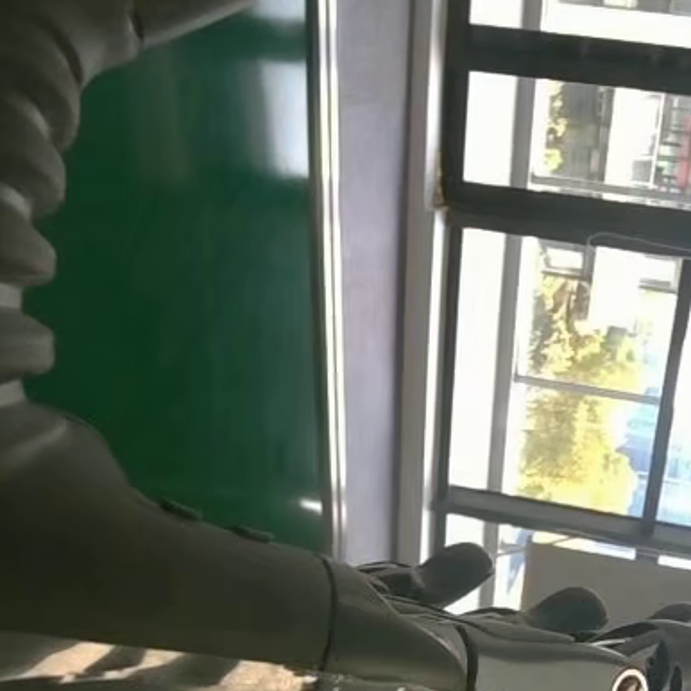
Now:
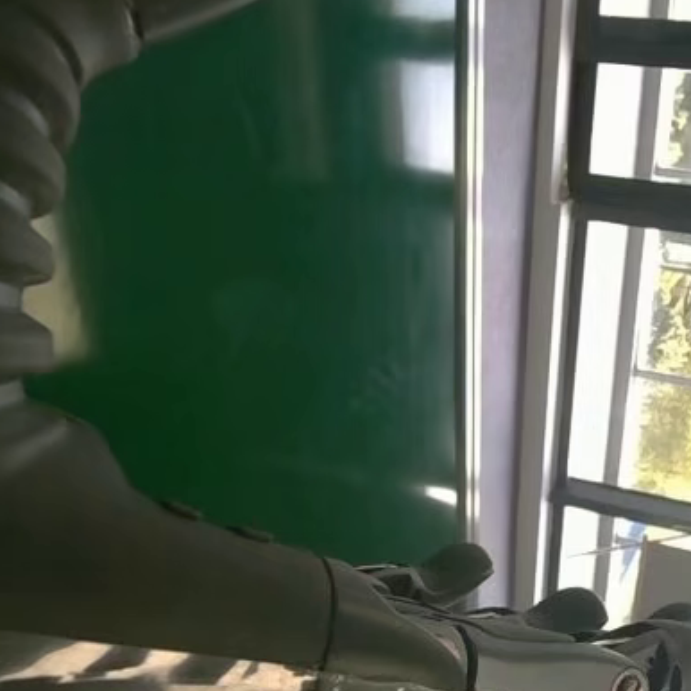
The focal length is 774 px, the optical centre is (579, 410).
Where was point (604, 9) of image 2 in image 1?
[475, 17]
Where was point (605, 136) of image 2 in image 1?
[480, 144]
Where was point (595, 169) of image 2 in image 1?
[469, 176]
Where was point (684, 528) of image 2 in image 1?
[568, 532]
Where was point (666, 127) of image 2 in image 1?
[542, 135]
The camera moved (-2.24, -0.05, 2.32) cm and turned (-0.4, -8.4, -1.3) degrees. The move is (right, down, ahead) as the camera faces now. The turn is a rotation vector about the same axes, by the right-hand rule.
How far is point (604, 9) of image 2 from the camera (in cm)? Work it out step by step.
Same point in image 1: (475, 17)
Lens distortion: small
Without the rotation = (475, 17) rotated by (0.4, 8.4, 1.3) degrees = (598, 12)
Disparity in x = 598 - 604 = -6 px, too small to triangulate
Depth by eye: about 274.2 cm
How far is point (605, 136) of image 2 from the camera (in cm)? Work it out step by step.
Same point in image 1: (480, 144)
Lens distortion: small
Without the rotation = (480, 144) rotated by (0.4, 8.4, 1.3) degrees = (600, 139)
Disparity in x = 600 - 605 = -5 px, too small to triangulate
Depth by eye: about 289.4 cm
